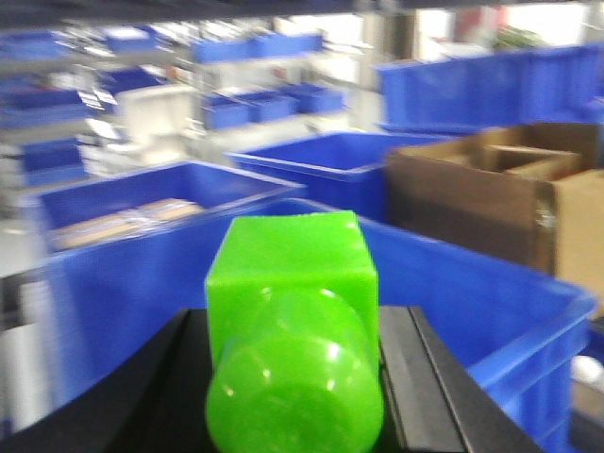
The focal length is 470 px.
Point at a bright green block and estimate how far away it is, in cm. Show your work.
Position in the image: (293, 280)
Edge pixels: (210, 332), (377, 332)
Size in the image = 377 − 210 = 167 px
Physical size ≈ 3.0 cm
Depth = focal length × physical size / size in the image = 470 × 3.0 / 167 = 8.4 cm
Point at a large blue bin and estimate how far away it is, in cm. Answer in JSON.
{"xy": [511, 321], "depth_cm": 38.8}
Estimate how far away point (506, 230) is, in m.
0.56
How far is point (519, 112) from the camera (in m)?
0.93
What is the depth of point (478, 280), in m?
0.41
